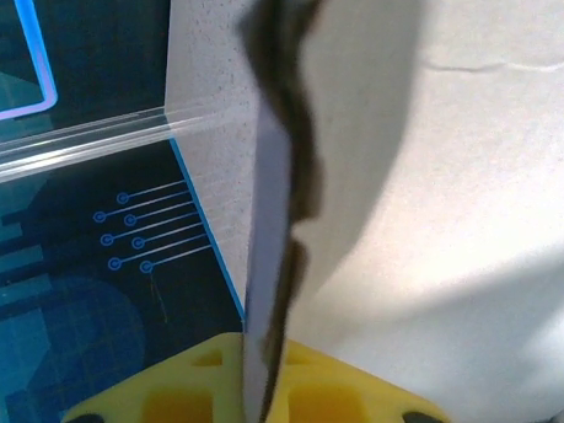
Prompt: How far does the camera sit from pixel [68, 185]? No need to be exact.
Response: 27 inches.

Prompt: Compute the depth of pixel [53, 9] in camera coordinates. No need to be exact.
Response: 19 inches.

Prompt: What is the direct line distance between pixel [44, 199] and pixel [231, 182]? No need to be exact.
Response: 13 inches.

Prompt: Pixel [231, 182] is how far from the camera? No need to be exact.
Response: 19 inches.

Prompt: what is distance of pixel [50, 387] to the camera
No need to be exact.
Response: 23 inches.

Prompt: From the viewpoint of this shot, is pixel [25, 215] under 20 inches away? Reply YES or NO.
Response: NO.

Prompt: If I drew a straight line from pixel [157, 357] to pixel [68, 185], how long would it be? No need to be exact.
Response: 11 inches.

Prompt: If I'm looking through this camera, how far away is pixel [157, 357]? No need to be exact.
Response: 24 inches.

